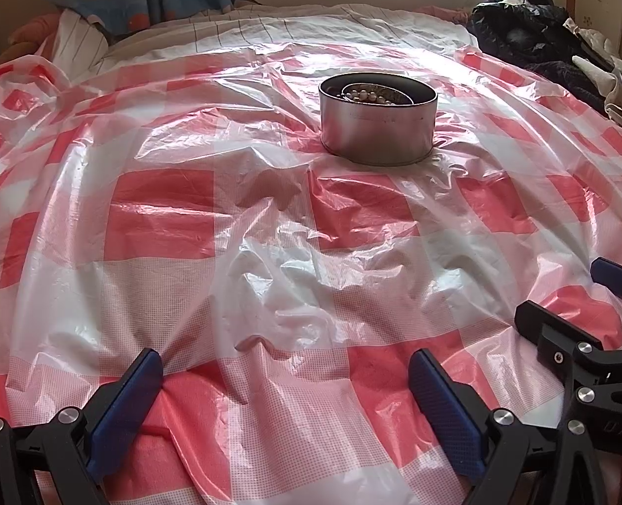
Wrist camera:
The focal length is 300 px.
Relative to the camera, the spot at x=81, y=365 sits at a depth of 9.1 cm.
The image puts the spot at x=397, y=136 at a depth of 20.5 cm.
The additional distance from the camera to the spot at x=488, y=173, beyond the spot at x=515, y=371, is 9.9 cm.
